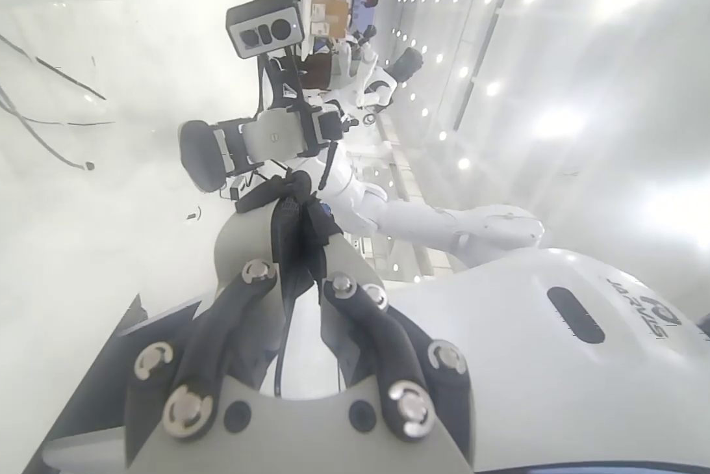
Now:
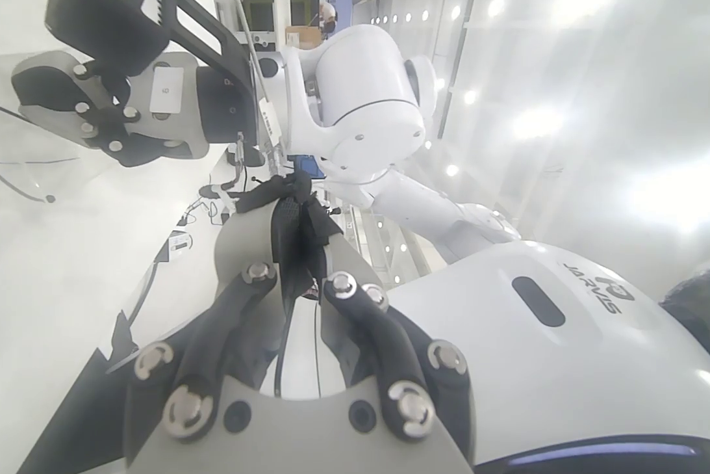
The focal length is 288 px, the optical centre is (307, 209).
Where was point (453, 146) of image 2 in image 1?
[468, 139]
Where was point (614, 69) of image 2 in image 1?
[648, 73]
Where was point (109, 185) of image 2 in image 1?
[141, 154]
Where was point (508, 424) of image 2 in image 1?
[534, 436]
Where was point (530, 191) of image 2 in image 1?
[540, 192]
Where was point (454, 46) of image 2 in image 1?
[482, 33]
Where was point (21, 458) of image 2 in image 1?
[49, 428]
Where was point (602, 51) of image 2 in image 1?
[639, 53]
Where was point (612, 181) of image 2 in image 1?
[626, 190]
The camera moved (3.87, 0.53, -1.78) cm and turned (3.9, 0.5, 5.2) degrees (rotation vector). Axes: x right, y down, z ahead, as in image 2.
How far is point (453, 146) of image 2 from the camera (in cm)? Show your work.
Same point in image 1: (468, 139)
Lens distortion: small
With the camera's turn undone = (468, 139) rotated by (-3.9, -0.5, -5.2) degrees = (456, 146)
Parallax in x = 456 - 453 = 3 px, too small to triangulate
Depth by eye ≈ 563.5 cm
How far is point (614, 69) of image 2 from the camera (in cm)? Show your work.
Same point in image 1: (648, 73)
Lens distortion: small
With the camera's turn undone = (648, 73) rotated by (-3.9, -0.5, -5.2) degrees = (619, 69)
Parallax in x = 619 - 614 = 5 px, too small to triangulate
Depth by eye ≈ 335.5 cm
